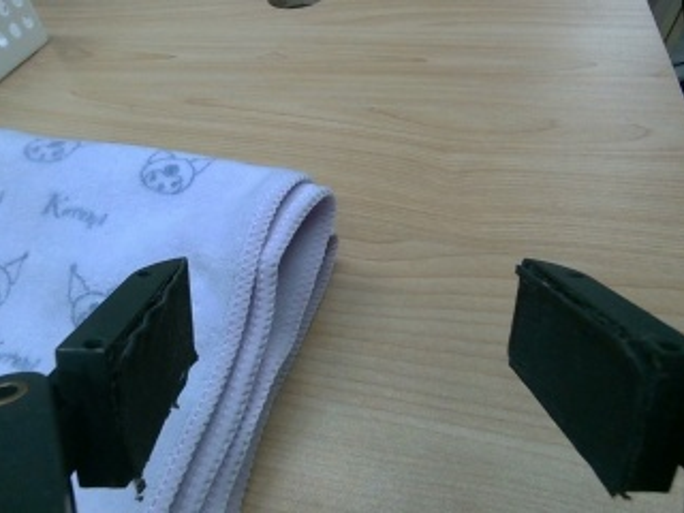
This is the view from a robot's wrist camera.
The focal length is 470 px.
Query: How far does the camera sit from the point at (394, 370)?
Result: 162 millimeters
Query: How far does the camera sit from the point at (565, 71)?
Result: 273 millimeters
Query: How far does the camera sit from the point at (56, 60)?
Result: 335 millimeters
Query: How far does the camera sit from the point at (285, 432)?
Result: 150 millimeters
